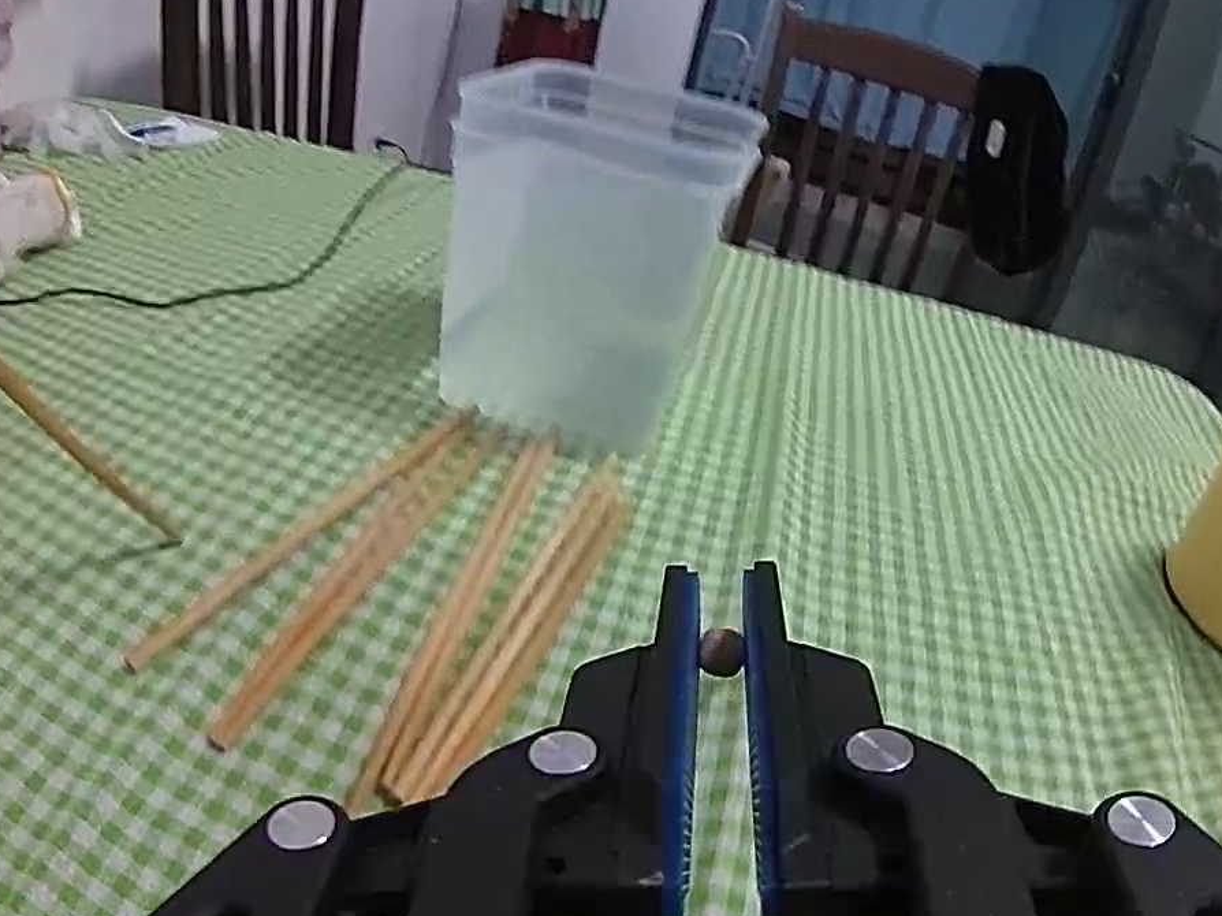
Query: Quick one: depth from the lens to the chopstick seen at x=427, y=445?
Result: 0.414 m
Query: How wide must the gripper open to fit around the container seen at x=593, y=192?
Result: 0.132 m
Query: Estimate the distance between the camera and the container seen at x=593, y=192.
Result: 0.386 m
